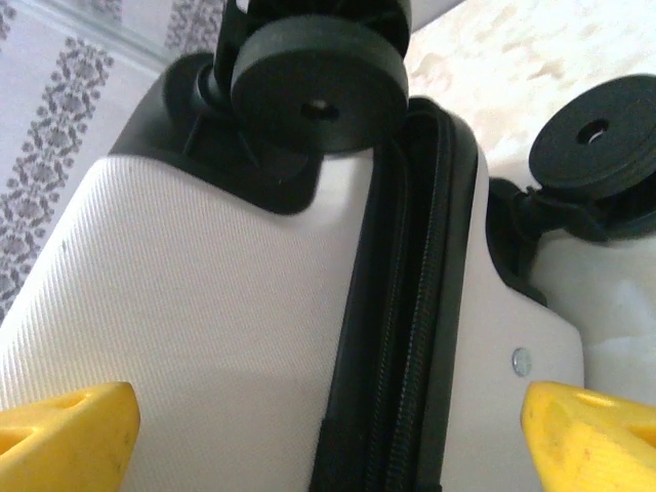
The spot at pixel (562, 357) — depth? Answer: 16.3 centimetres
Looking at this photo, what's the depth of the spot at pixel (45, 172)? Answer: 62.4 centimetres
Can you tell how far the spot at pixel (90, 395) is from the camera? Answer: 8.2 centimetres
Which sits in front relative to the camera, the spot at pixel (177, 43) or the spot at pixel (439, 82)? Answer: the spot at pixel (439, 82)
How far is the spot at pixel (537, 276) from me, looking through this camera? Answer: 21.8 centimetres
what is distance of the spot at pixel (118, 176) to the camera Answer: 11.1 centimetres
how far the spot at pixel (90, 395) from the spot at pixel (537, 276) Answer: 21.3 centimetres
